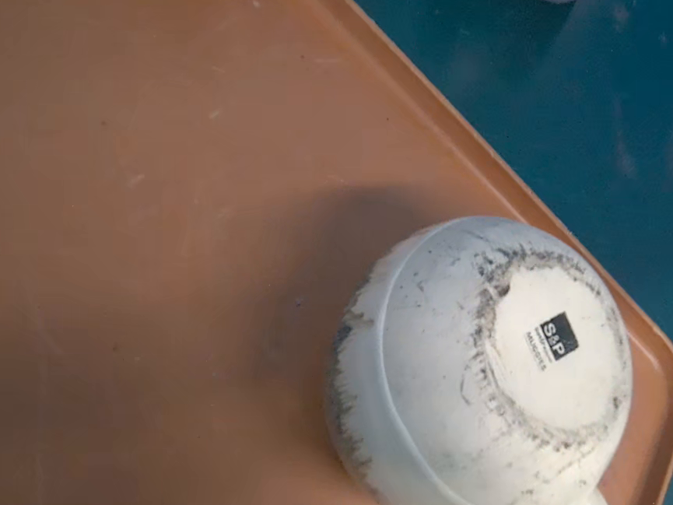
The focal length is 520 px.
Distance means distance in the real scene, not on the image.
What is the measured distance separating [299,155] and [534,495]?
0.160 m

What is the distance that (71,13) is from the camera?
228mm

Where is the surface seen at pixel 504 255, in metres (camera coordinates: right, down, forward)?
(0.046, 0.001, 0.140)

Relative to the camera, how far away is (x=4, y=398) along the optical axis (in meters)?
0.175

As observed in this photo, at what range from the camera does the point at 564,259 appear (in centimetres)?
14.2

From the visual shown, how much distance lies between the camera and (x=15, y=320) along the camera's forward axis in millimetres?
185

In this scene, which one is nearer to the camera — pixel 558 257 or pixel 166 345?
pixel 558 257

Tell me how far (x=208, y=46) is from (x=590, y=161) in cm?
20.3

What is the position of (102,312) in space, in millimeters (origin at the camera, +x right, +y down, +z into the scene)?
(-74, 21, 192)

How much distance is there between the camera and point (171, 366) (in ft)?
0.625

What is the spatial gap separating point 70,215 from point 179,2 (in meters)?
0.093

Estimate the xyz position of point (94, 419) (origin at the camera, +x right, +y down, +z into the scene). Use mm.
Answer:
(-74, 51, 179)

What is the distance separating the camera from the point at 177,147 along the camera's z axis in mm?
221

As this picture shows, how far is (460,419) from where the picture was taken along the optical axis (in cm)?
12.2

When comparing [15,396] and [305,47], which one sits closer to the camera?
[15,396]

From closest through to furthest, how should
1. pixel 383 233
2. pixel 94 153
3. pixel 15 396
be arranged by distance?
pixel 15 396 → pixel 94 153 → pixel 383 233

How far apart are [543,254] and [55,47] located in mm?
180

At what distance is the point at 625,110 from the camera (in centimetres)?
32.3

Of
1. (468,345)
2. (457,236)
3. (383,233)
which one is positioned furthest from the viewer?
(383,233)

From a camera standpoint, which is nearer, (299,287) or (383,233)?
(299,287)

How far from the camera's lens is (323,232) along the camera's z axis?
0.740 ft

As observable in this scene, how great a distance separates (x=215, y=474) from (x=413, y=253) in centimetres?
10.0

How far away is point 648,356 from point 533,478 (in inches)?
7.15
